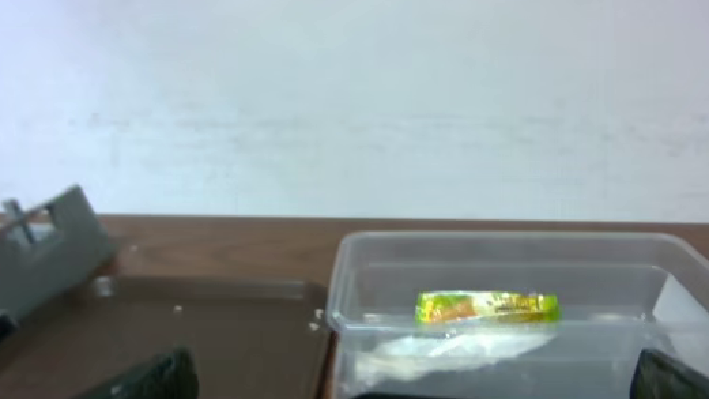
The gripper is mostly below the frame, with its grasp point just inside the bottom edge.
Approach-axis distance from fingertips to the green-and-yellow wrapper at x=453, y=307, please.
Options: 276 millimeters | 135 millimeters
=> 276 millimeters
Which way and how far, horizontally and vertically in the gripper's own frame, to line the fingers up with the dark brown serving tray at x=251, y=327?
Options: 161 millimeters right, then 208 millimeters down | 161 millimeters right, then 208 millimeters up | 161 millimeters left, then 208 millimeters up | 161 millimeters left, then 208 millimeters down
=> 161 millimeters left, then 208 millimeters down
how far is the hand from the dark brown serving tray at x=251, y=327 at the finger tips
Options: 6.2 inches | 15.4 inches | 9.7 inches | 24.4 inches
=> 15.4 inches
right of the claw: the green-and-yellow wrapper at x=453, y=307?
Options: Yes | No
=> Yes
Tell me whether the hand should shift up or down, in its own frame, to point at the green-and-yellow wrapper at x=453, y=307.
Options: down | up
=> down
